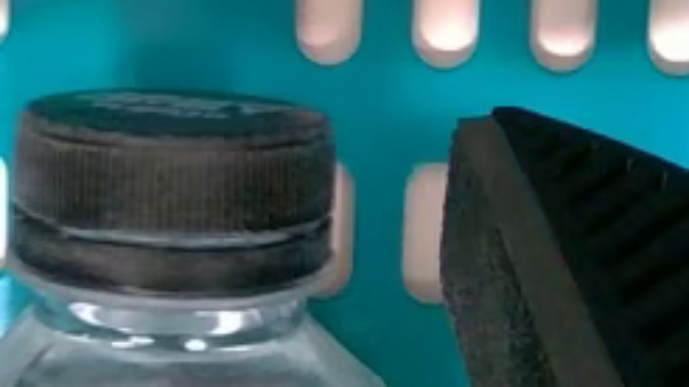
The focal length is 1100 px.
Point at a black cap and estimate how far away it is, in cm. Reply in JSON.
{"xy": [149, 189], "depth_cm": 11.8}
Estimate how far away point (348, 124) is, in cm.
17.3
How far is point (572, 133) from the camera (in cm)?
11.4
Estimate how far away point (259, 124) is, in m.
0.13
